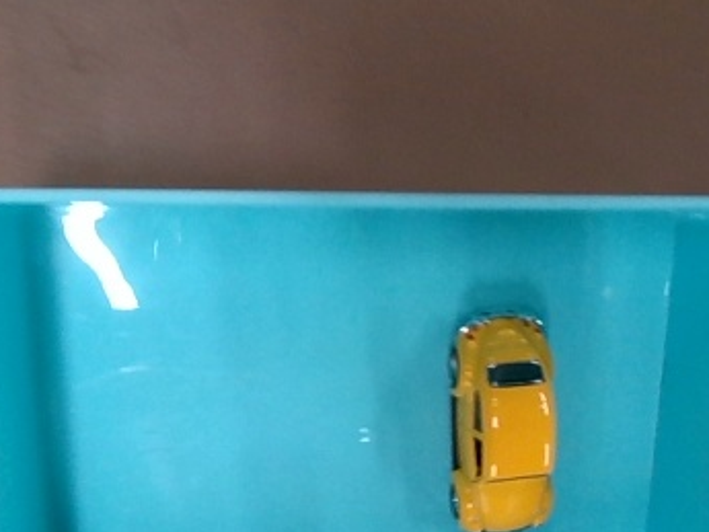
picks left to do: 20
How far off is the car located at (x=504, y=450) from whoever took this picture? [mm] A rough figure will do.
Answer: About 331mm.
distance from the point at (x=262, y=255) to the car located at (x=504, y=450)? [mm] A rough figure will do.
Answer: roughly 134mm
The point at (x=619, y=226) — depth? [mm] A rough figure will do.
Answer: About 372mm.
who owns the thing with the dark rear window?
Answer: can't tell from the photo
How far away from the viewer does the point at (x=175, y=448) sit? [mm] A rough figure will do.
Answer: Maybe 359mm.
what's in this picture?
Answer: a yellow toy car sits inside a shiny turquoise tray, with a plain brown surface beyond the tray's edge.
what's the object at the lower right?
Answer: a yellow toy car
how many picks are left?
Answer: there are 20 picks left to do.
